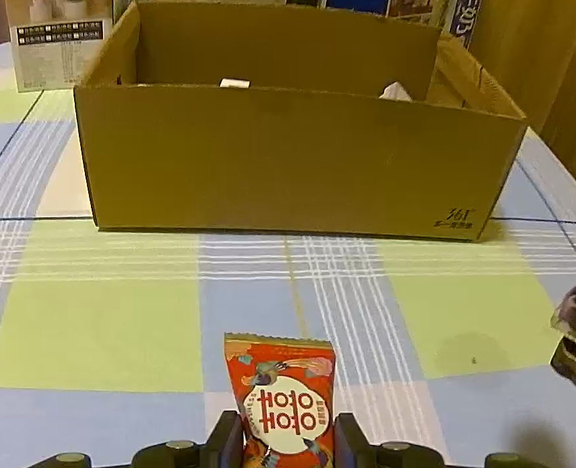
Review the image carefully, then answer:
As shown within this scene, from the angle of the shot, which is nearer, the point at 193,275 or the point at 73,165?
the point at 193,275

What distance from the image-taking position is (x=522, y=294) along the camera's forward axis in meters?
0.400

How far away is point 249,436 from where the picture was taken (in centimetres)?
14.3

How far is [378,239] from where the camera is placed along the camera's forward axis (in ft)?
1.415

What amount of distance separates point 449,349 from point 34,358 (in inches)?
11.51

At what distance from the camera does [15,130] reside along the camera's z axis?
0.507 m

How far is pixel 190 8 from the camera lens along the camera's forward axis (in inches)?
18.98

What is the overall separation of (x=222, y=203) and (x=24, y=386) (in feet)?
0.664

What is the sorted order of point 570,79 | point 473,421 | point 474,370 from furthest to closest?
point 570,79
point 474,370
point 473,421

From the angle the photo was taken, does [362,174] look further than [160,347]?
Yes

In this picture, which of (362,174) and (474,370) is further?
(362,174)

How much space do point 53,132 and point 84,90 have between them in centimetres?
22.7

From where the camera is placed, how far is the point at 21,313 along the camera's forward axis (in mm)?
327

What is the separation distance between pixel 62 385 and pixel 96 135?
0.575 ft

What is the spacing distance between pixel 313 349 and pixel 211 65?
0.432m

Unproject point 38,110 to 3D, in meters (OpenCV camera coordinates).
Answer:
(-0.298, -0.156, 0.542)

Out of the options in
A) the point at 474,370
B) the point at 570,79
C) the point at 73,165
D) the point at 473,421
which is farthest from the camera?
the point at 570,79

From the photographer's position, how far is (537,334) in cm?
36.7

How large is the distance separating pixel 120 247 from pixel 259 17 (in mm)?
282

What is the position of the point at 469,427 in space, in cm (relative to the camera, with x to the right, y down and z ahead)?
(12.0, 12.4, 29.7)

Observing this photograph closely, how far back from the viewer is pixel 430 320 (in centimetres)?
36.5

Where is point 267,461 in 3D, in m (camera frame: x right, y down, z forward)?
(-0.006, 0.067, 0.138)

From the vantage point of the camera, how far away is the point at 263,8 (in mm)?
491
